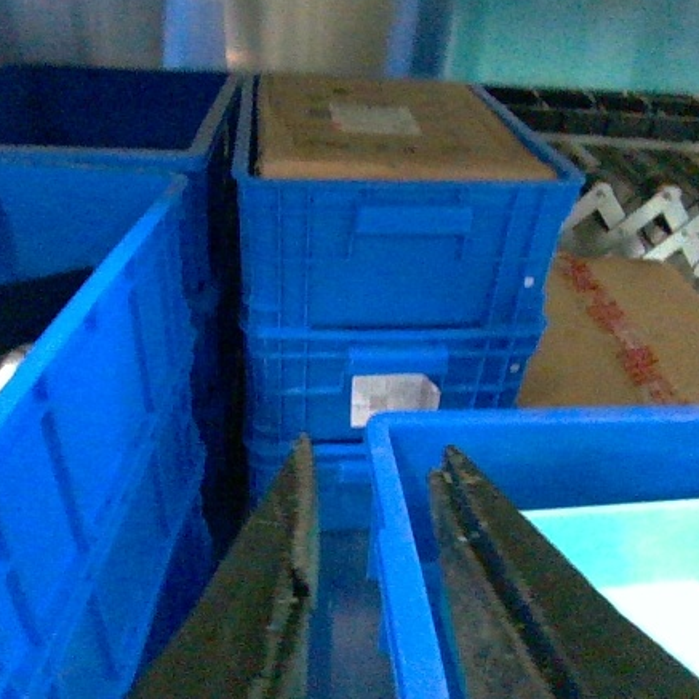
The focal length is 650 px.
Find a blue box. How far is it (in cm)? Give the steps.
Position in the image: (349, 251)
Opposite edges: (241, 204), (567, 213)
Span in the image = √((567 − 241)² + (213 − 204)²) = 326 px
Real span ≈ 30.0 cm
Distance from the camera = focal length × real span ÷ span in the image = 650 × 30.0 ÷ 326 = 59.8 cm
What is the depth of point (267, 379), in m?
0.671
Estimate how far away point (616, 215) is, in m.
1.099
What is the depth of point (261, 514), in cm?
8.2
